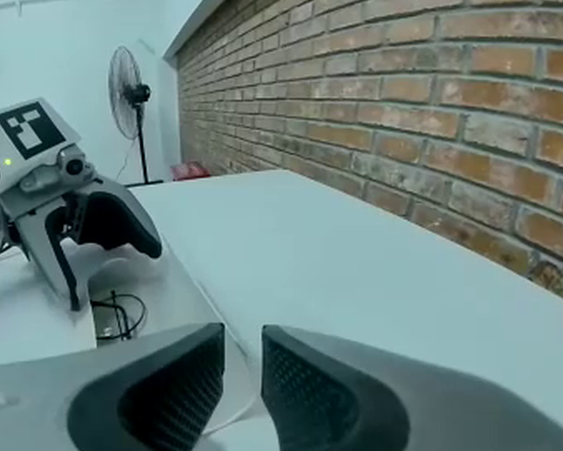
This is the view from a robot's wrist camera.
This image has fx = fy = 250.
Q: Figure out whether the point at (190, 12) or the point at (438, 4) is nearer the camera.
A: the point at (438, 4)
Q: From the camera's point of view, how much farther is the point at (160, 128) than the point at (335, 353)? No need to be exact.
A: approximately 225 centimetres
Q: Depth of the point at (135, 118) from the viewer? No need to be exact.
A: approximately 185 centimetres
Q: How far from the camera would you say the point at (32, 325) is? No need to be exact.
A: approximately 15 centimetres
Q: Camera distance of the point at (279, 240)? No need to be exact.
A: approximately 33 centimetres
Q: Checking: how far is the point at (335, 353) from the point at (279, 240)? No need to be exact.
A: approximately 25 centimetres
